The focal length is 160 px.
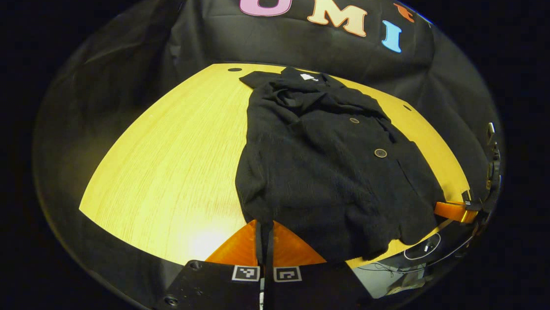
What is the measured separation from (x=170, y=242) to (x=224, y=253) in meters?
0.074

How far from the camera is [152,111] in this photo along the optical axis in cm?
24.0

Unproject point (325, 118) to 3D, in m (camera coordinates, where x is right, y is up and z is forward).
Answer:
(0.090, 0.073, 0.260)

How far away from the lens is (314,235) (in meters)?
0.125

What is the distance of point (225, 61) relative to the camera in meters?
0.671

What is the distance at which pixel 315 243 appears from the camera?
12.1 centimetres

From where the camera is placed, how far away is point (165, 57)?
0.484 metres

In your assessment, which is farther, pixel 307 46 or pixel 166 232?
pixel 307 46

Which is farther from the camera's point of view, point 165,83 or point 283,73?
point 165,83

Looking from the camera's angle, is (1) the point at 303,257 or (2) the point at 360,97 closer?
(1) the point at 303,257

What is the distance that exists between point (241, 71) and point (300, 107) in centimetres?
34.8

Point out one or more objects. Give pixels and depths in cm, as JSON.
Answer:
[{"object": "tabletop", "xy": [169, 162], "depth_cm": 16.8}, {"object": "garment", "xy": [327, 162], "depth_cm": 18.2}]

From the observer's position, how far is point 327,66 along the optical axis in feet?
2.328

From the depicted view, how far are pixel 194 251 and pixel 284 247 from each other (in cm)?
8.6

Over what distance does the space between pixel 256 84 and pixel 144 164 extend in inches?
12.33

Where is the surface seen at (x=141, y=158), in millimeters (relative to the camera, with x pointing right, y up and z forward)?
(-190, -4, 162)

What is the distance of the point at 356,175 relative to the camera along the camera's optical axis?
16.3 cm

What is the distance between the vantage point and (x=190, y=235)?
11.4 centimetres
